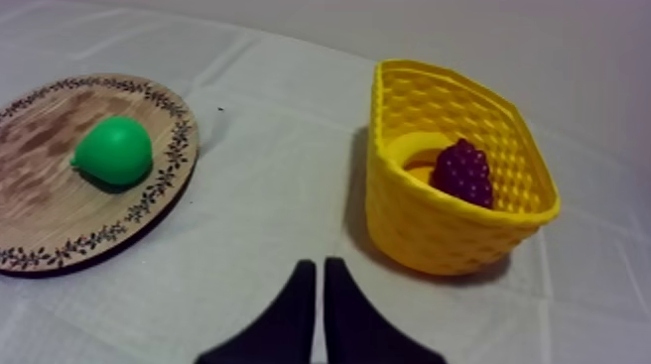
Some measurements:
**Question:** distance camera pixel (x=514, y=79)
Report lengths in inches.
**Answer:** 22.8

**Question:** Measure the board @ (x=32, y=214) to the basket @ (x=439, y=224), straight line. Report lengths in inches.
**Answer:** 13.9

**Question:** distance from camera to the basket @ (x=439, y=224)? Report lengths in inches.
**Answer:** 10.8

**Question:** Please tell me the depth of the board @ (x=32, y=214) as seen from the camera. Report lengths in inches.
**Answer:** 10.9

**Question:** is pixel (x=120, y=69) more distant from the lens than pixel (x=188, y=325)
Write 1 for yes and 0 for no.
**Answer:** 1

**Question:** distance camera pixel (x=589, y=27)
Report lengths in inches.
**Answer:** 19.1

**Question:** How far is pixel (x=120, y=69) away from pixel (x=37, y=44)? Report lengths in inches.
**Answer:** 8.3

